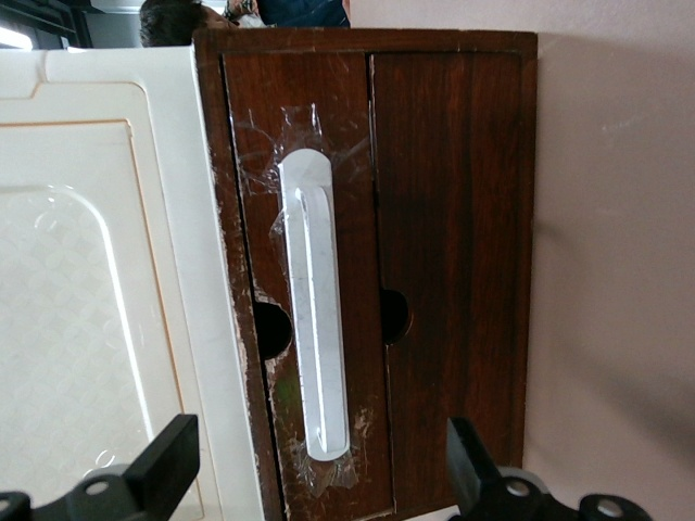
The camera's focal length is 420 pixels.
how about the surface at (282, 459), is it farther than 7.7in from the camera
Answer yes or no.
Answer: Yes
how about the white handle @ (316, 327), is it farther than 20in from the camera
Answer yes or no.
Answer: No
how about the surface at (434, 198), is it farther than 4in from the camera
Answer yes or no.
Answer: Yes
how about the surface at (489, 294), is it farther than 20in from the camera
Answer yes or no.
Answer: No
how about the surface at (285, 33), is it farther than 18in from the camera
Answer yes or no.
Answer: No
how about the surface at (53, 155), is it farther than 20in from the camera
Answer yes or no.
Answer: No
